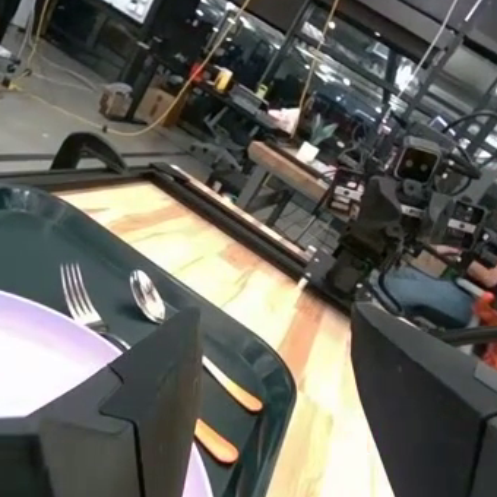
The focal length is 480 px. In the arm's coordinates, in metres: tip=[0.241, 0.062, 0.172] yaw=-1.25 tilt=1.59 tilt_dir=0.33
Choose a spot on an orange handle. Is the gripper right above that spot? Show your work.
Orange handle: at (221, 449)
Going straight down, the gripper lands: below the image
Offset right in the image ≈ 0.084 m
Offset up in the image ≈ 0.176 m
Image right, in the arm's axes = (cos(yaw), sin(yaw)) = (cos(-1.25), sin(-1.25)) = (0.315, -0.949)
Image up, in the arm's axes = (-sin(yaw), cos(yaw)) = (0.949, 0.315)
Move = offset right * image right + offset up * image up = 0.084 * (0.315, -0.949) + 0.176 * (0.949, 0.315) = (0.193, -0.024) m
Target = tip + move = (0.241, 0.062) + (0.193, -0.024) = (0.434, 0.038) m
Distance to move = sqrt(0.193^2 + (-0.024)^2) = 0.194 m
Lined up (within 0.02 m)? 0.194 >= 0.02, so no
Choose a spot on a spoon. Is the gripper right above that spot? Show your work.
Spoon: at (149, 303)
Going straight down, the gripper lands: below the image
Offset right in the image ≈ -0.003 m
Offset up in the image ≈ 0.310 m
Image right, in the arm's axes = (cos(yaw), sin(yaw)) = (cos(-1.25), sin(-1.25)) = (0.315, -0.949)
Image up, in the arm's axes = (-sin(yaw), cos(yaw)) = (0.949, 0.315)
Move = offset right * image right + offset up * image up = -0.003 * (0.315, -0.949) + 0.310 * (0.949, 0.315) = (0.293, 0.100) m
Target = tip + move = (0.241, 0.062) + (0.293, 0.100) = (0.534, 0.162) m
Distance to move = sqrt(0.293^2 + 0.100^2) = 0.310 m
Lined up (within 0.02 m)? 0.310 >= 0.02, so no
